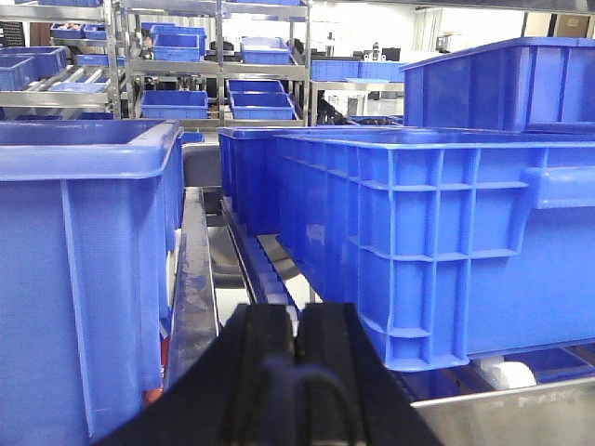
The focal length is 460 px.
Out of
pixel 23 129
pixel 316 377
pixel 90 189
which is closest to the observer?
pixel 316 377

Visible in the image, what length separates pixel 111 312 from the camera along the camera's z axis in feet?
0.80

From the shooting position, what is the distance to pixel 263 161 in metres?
0.72

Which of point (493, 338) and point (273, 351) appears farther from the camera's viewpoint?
point (493, 338)

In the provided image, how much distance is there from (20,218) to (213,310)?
0.657 feet

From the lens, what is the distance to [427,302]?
12.44 inches

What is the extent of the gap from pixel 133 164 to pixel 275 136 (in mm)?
480

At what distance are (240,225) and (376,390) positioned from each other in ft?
2.18

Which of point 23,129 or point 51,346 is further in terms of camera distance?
point 23,129

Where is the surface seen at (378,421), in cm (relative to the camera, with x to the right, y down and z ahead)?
(1.4, 3.4, 7.2)

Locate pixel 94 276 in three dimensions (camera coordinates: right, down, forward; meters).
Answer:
(-0.099, 0.038, 0.237)

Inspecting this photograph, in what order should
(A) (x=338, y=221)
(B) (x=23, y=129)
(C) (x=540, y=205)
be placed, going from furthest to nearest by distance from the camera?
(B) (x=23, y=129), (A) (x=338, y=221), (C) (x=540, y=205)

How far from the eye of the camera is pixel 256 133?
721 mm

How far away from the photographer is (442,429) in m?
0.29

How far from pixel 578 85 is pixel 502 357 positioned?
0.69m

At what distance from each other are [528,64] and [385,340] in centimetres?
70.2

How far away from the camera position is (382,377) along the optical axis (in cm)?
8.4

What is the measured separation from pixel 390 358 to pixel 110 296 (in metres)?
0.19

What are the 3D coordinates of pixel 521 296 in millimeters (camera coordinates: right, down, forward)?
(171, 69, 339)

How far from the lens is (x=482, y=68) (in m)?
0.89

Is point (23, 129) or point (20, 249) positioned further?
point (23, 129)

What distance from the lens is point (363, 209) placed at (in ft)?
1.10

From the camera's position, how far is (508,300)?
13.25 inches
